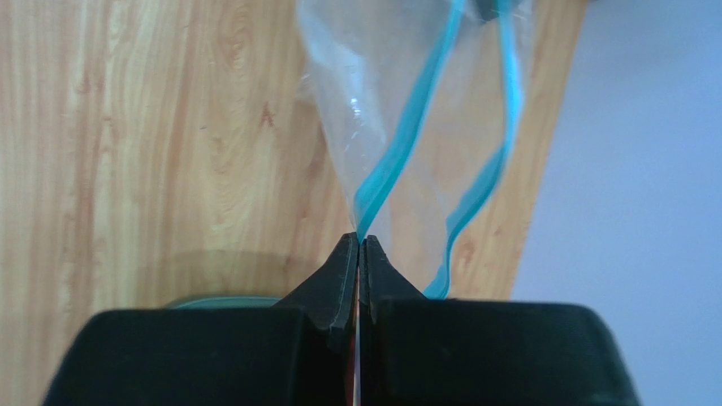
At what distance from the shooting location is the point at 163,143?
0.310m

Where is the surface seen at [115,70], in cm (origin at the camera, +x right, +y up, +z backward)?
(-19.3, 10.4, -28.0)

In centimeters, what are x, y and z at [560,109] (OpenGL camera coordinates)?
(34.1, 16.0, -62.2)

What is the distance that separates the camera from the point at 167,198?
1.058 feet

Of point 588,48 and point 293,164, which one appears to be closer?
point 293,164

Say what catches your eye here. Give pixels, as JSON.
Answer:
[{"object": "zipper", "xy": [406, 135]}]

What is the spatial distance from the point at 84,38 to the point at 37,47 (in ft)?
0.097

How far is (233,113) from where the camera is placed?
1.104 feet

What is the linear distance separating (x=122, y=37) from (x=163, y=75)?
3.7 cm

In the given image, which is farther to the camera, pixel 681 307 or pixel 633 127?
pixel 633 127

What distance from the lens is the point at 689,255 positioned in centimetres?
47.8

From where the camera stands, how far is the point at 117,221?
305mm

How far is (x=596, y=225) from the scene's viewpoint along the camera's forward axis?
1.863 ft

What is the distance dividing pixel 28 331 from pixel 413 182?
1.342ft

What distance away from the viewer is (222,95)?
32.7 centimetres

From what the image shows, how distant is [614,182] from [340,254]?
22.96 inches

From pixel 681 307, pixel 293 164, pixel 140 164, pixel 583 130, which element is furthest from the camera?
pixel 583 130

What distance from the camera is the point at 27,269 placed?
0.279m
